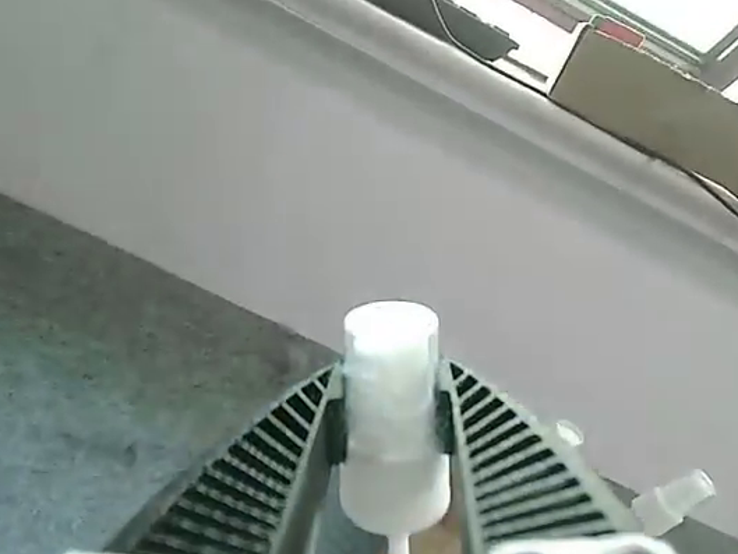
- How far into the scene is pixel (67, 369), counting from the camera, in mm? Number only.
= 403
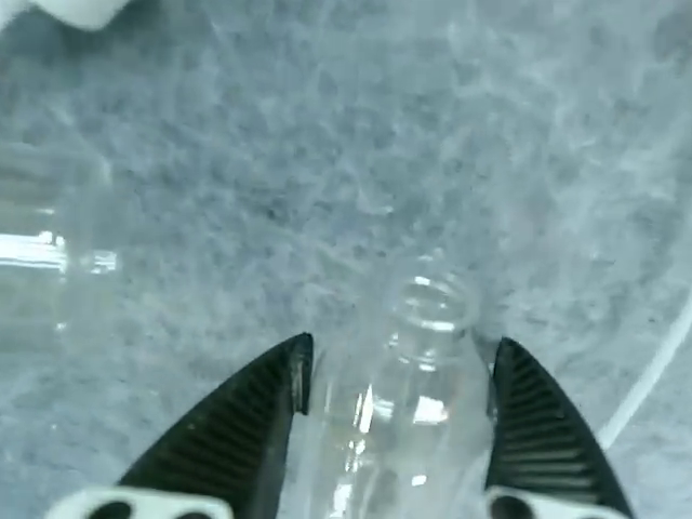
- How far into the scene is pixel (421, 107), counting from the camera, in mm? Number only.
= 97
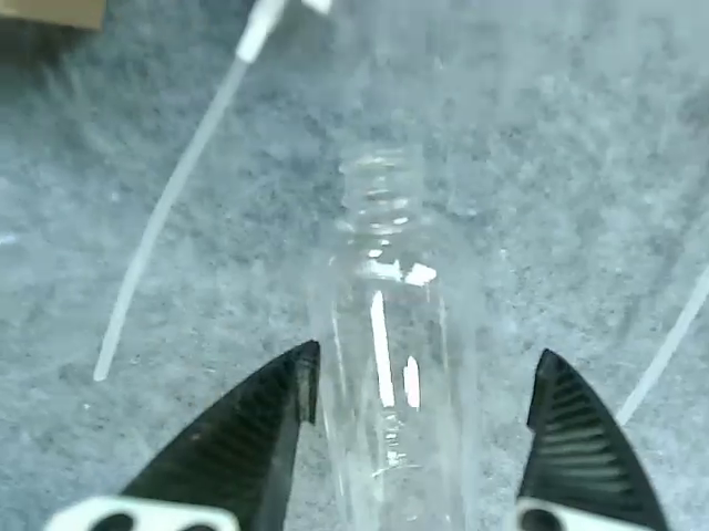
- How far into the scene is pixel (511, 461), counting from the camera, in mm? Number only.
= 170
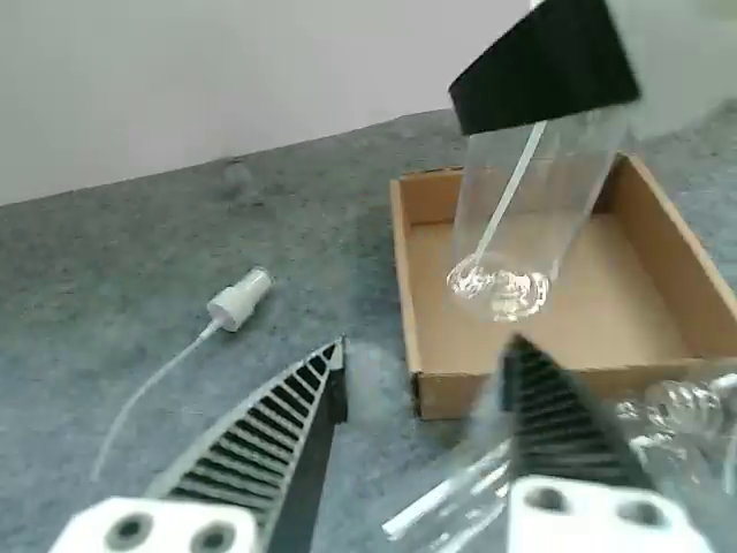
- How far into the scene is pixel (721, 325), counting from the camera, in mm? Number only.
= 247
